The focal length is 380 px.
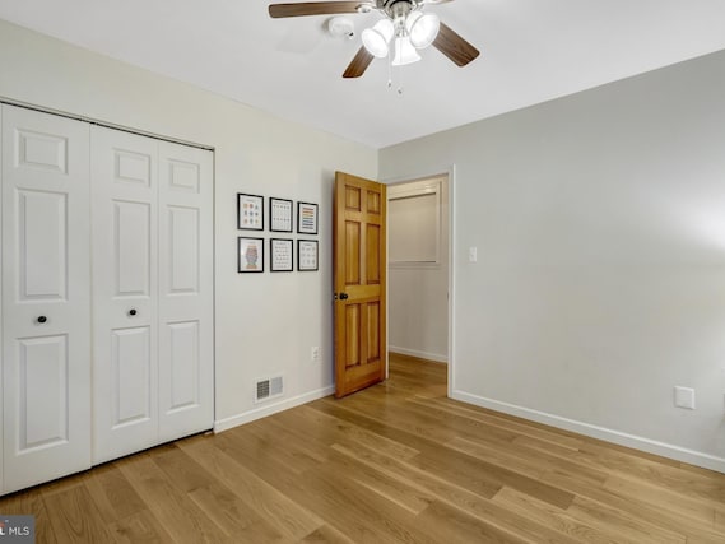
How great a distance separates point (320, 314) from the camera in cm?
342

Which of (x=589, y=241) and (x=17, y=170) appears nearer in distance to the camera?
(x=17, y=170)

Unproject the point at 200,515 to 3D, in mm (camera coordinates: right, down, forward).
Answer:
(-784, 1178, 1798)

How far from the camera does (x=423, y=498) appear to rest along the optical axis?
194 cm

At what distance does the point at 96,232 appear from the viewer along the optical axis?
215 cm

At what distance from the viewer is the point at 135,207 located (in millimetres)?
2308

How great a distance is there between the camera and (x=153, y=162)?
7.80 ft

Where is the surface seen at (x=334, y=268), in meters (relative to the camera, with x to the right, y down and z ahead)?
(-0.26, -0.03, 3.41)

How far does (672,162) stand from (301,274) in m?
2.69

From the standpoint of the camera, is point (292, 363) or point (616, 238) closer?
point (616, 238)

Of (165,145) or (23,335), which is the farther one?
(165,145)

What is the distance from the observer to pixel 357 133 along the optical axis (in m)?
3.50

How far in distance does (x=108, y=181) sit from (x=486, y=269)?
2.78m

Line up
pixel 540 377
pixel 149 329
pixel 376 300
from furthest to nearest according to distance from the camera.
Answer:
pixel 376 300
pixel 540 377
pixel 149 329

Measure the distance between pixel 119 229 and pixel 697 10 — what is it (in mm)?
3288

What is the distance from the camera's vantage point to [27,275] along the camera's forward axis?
6.37ft

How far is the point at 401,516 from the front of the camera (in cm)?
181

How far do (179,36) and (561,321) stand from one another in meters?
3.07

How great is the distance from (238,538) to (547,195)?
2886 mm

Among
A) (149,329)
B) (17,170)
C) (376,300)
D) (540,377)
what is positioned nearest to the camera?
(17,170)

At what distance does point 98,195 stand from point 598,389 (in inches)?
136

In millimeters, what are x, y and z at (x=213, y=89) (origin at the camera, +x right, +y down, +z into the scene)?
(-1049, -1280, 2614)

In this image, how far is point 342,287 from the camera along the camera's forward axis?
332 cm
